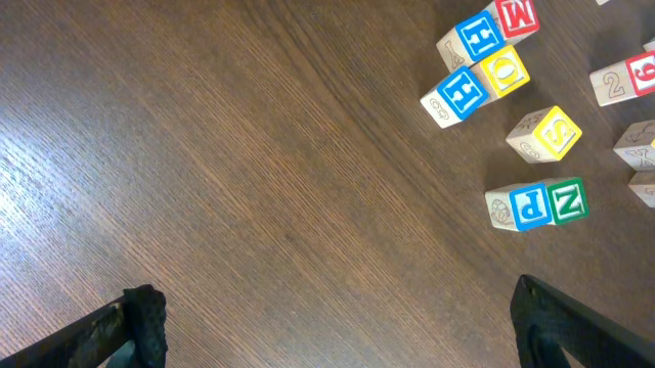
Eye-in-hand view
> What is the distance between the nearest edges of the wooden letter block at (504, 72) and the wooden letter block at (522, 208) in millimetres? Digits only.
62
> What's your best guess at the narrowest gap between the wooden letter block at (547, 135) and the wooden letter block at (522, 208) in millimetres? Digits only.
19
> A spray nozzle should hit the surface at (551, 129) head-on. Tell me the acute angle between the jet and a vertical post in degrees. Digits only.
2
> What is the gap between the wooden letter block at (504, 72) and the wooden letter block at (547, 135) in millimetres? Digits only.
23
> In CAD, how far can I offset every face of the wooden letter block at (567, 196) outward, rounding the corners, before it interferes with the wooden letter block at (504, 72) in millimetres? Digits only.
70
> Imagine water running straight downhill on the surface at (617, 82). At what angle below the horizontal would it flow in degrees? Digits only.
89
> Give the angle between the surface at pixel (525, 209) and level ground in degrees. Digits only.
2
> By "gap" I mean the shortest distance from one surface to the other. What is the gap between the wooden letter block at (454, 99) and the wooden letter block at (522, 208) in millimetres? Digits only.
58
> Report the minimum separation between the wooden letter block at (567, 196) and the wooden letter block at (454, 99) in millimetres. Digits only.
76
